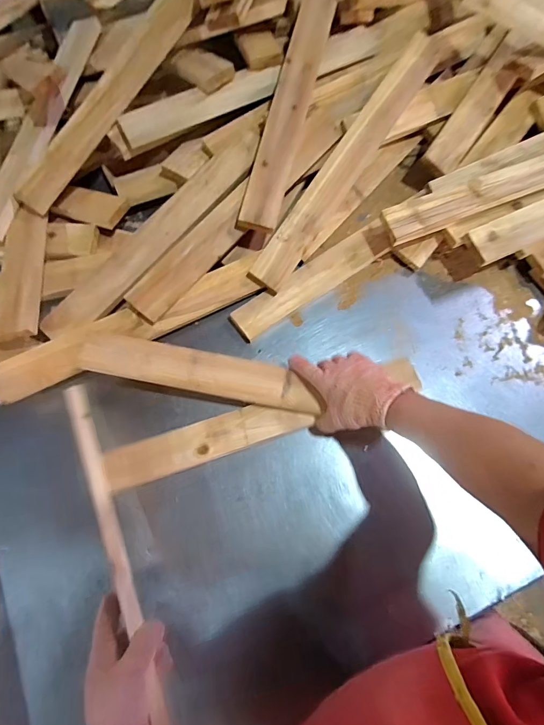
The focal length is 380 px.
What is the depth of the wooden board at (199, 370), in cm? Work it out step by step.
Endpoints: (79, 353), (318, 400)
Physical size ≈ 36.8 cm
Size in the image = √((318 - 79)² + (400 - 353)²) = 244 px
Depth = focal length × physical size / size in the image = 380 × 36.8 / 244 = 57.3 cm
